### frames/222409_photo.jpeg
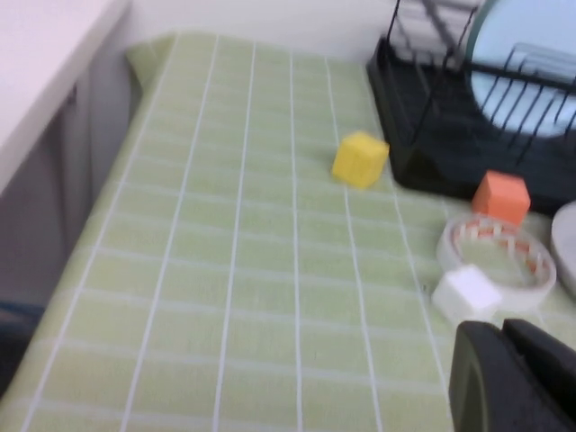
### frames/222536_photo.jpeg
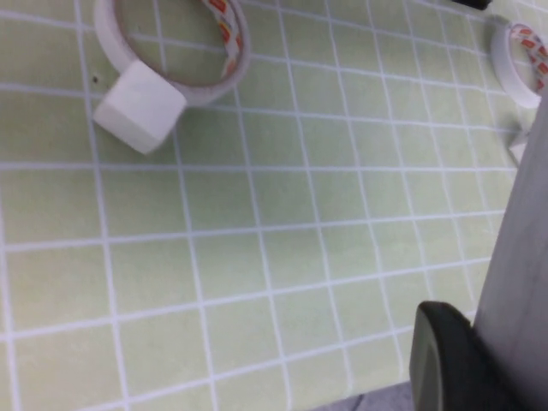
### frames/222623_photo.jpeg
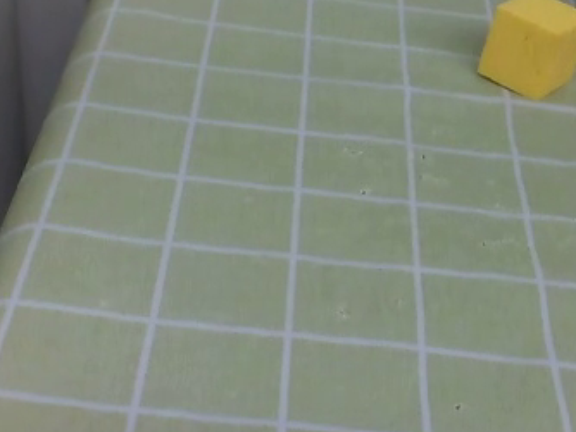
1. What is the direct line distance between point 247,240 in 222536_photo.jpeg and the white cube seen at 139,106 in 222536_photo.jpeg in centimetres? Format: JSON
{"result_cm": 11.1}
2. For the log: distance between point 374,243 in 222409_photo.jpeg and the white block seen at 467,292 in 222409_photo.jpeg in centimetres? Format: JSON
{"result_cm": 9.6}
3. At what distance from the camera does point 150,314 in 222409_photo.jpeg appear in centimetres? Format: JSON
{"result_cm": 35.2}
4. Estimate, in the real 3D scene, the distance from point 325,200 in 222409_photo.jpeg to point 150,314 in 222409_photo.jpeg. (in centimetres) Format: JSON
{"result_cm": 20.8}
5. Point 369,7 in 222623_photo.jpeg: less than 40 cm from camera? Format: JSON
{"result": false}
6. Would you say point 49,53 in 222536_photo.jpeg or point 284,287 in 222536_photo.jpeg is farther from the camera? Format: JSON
{"result": "point 284,287 in 222536_photo.jpeg"}
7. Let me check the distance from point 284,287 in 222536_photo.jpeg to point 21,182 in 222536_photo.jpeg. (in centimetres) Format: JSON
{"result_cm": 17.7}
